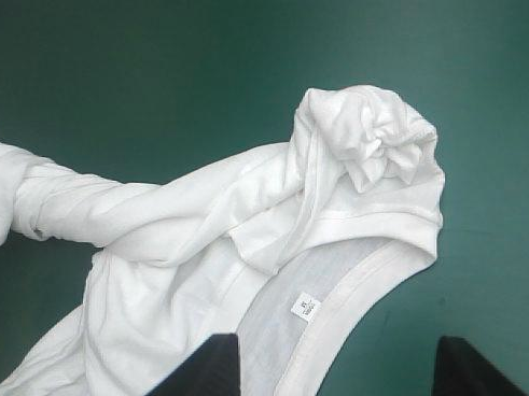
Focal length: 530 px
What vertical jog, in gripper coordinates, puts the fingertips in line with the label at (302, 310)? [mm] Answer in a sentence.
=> It's 99 mm down.
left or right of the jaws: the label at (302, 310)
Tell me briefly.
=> Left, I think.
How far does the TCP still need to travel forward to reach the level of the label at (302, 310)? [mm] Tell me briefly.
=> The label at (302, 310): 208 mm.
